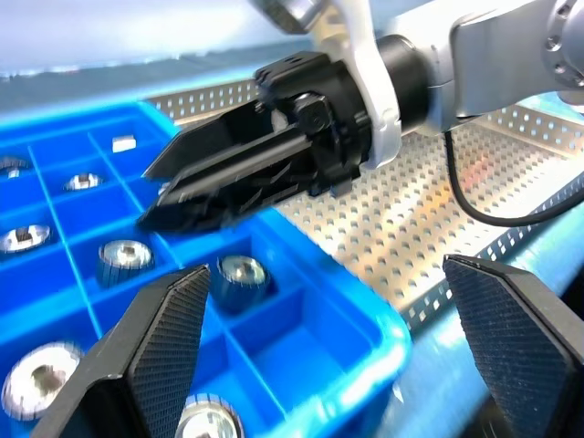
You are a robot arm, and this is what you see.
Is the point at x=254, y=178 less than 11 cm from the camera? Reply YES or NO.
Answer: NO
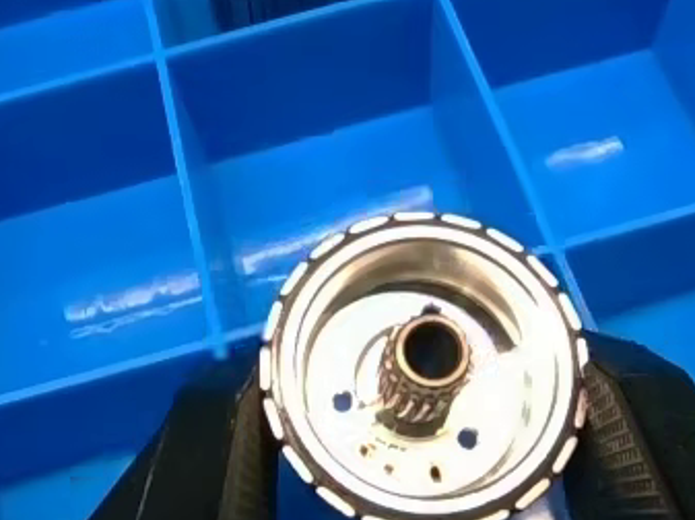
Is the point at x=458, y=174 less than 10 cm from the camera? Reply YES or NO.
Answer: NO
